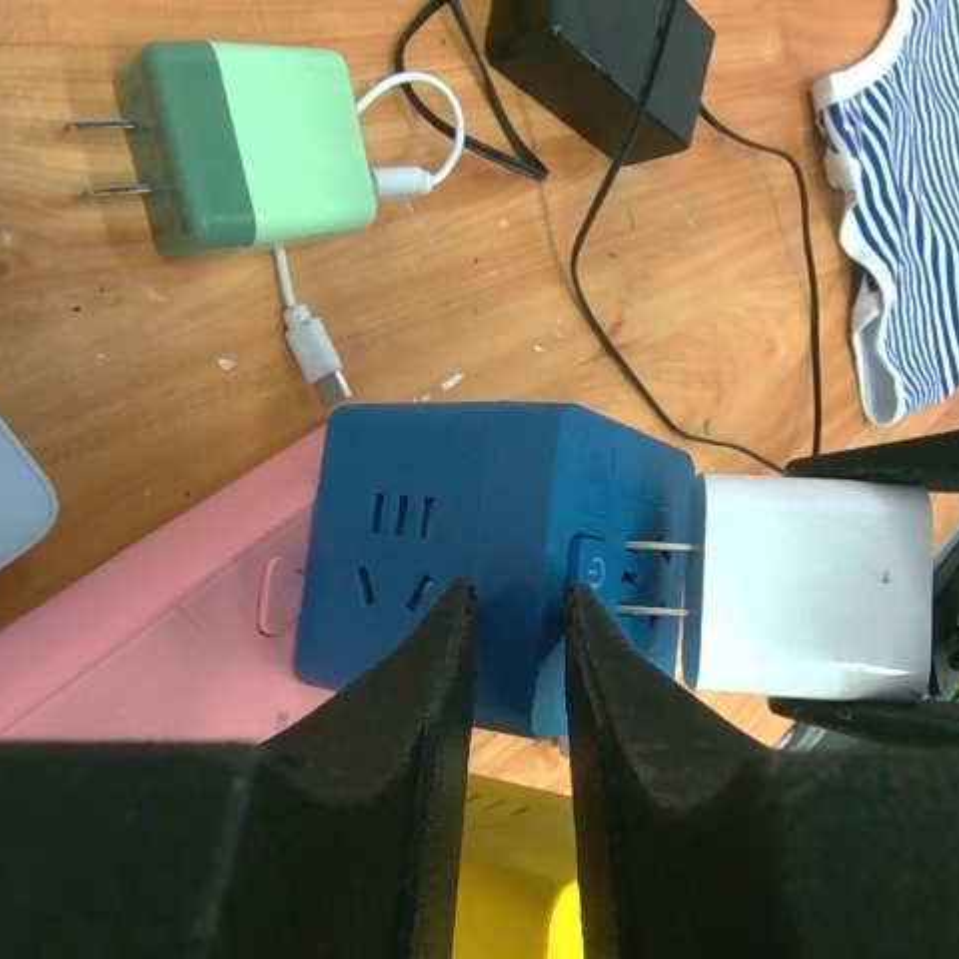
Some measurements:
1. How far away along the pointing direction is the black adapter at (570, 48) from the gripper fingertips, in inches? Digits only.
6.8
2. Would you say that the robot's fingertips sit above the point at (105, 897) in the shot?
Yep.
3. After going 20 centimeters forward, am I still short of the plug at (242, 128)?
Nope.
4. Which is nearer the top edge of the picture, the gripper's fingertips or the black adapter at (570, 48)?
The black adapter at (570, 48).
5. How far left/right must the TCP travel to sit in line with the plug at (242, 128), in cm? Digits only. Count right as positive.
-5.9
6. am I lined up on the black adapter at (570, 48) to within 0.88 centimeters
Nope.
